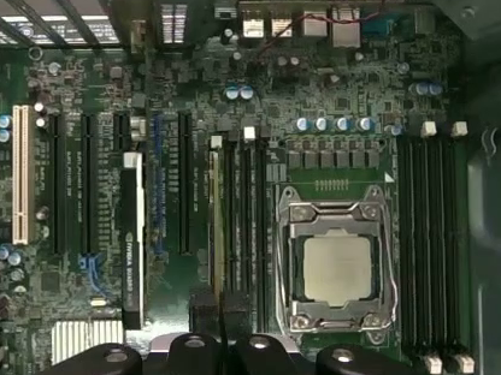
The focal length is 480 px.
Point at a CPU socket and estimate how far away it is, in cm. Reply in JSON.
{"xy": [335, 280], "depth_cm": 30.1}
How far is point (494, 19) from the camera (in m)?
0.241
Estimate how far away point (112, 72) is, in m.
0.309
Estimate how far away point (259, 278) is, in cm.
30.4
